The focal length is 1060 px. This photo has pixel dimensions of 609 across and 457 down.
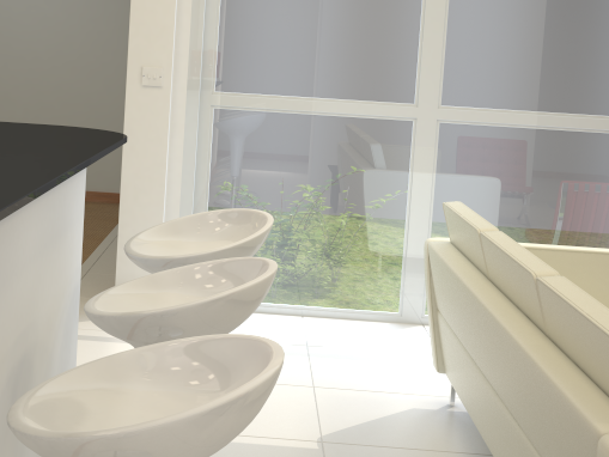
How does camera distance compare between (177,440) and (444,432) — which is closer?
(177,440)

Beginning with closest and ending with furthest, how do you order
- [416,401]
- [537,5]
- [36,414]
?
[36,414]
[416,401]
[537,5]

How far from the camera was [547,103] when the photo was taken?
615 centimetres

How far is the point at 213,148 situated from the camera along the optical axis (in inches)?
241

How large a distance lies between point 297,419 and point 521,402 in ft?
4.98

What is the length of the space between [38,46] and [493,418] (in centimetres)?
740

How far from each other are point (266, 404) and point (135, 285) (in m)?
2.15

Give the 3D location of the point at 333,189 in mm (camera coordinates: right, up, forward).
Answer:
(164, 228, 6185)

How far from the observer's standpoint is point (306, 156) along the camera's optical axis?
615cm

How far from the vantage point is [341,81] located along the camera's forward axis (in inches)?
240

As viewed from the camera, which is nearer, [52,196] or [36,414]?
[36,414]

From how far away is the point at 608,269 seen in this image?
475cm

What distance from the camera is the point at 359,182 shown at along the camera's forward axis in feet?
20.3

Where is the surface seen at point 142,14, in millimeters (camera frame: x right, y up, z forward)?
(-904, 1197, 5826)

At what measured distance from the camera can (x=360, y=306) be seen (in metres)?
6.30

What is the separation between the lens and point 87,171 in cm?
1014

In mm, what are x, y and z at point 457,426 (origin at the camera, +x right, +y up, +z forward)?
(633, -821, 4604)

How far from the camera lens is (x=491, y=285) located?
381cm

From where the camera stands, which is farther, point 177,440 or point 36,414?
point 36,414

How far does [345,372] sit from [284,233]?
1226 millimetres

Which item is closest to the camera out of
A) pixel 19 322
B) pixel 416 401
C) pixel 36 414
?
pixel 36 414

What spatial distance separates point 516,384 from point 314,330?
2835 millimetres

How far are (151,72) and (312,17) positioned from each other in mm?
980
